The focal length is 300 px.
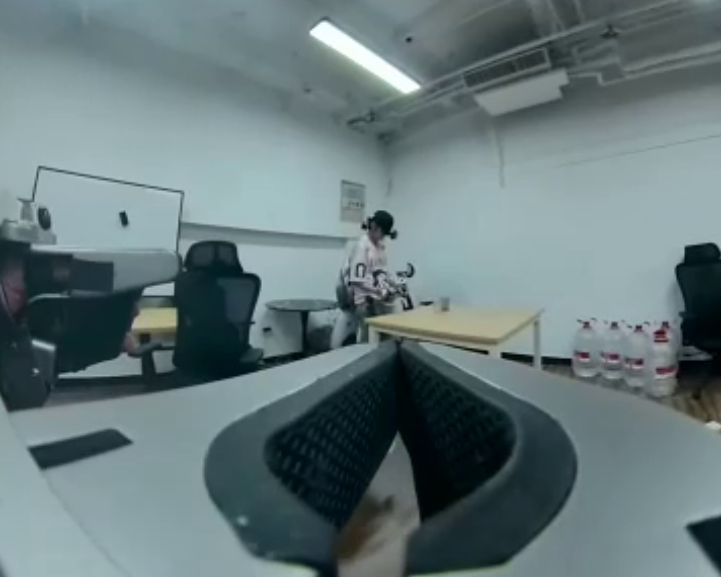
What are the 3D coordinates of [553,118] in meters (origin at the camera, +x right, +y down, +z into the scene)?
(2.167, -1.797, 2.614)

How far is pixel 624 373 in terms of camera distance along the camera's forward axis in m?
2.190

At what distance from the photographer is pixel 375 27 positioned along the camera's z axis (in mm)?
2300

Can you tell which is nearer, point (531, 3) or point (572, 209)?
point (531, 3)

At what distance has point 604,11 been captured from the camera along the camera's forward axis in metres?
1.611

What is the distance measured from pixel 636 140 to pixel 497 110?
1586 millimetres

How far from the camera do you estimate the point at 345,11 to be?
2.086m

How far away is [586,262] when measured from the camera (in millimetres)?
2626

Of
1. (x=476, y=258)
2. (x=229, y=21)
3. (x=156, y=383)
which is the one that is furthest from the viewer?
(x=476, y=258)

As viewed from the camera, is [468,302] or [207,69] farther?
[468,302]

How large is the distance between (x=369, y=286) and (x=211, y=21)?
294.6 centimetres

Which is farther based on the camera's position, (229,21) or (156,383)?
(229,21)

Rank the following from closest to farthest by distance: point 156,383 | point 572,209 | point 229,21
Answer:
1. point 156,383
2. point 229,21
3. point 572,209

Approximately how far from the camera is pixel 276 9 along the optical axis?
2.013 metres

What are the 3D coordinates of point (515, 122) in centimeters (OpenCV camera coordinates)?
(185.0, -190.5, 295.8)

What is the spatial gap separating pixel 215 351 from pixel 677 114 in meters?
4.290

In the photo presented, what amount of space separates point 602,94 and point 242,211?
13.434ft

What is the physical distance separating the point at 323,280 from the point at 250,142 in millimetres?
1848

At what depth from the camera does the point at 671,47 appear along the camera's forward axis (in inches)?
54.72

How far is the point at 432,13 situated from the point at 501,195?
217.8cm

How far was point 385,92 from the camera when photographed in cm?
337.0

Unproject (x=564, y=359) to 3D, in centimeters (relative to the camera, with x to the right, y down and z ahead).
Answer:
(207.6, 85.5, 289.1)

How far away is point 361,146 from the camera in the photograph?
4.054 meters
